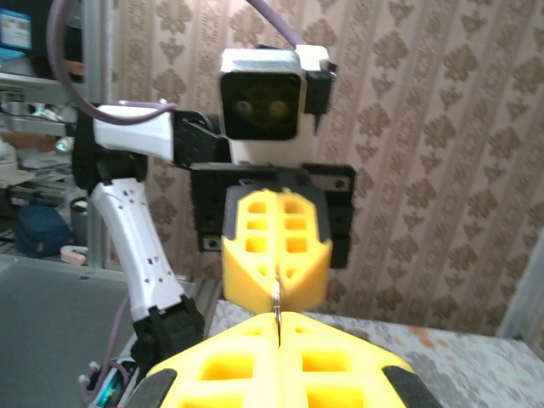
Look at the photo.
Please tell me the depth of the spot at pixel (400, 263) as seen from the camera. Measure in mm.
approximately 780 millimeters
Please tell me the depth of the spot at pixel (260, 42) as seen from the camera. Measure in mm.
approximately 640 millimeters
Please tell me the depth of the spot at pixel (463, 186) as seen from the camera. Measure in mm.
approximately 721 millimeters
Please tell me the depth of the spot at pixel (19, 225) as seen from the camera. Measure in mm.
approximately 802 millimeters
